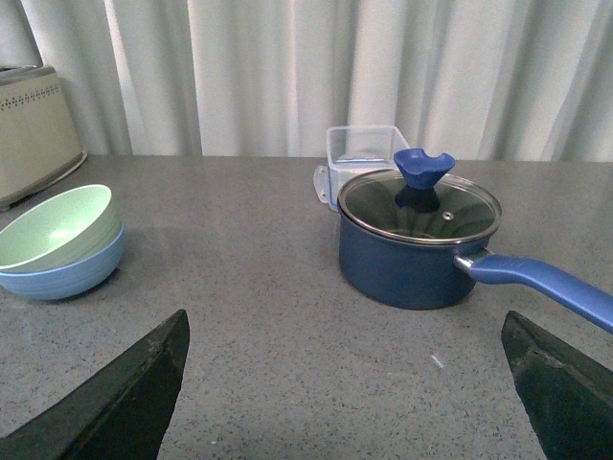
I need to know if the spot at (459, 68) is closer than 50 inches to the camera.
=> Yep.
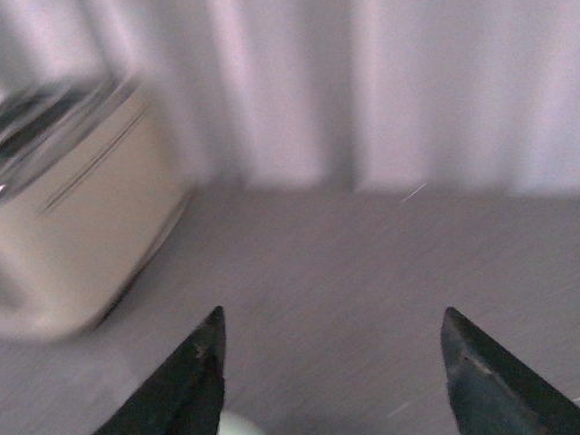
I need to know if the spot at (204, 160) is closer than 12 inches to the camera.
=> Nope.
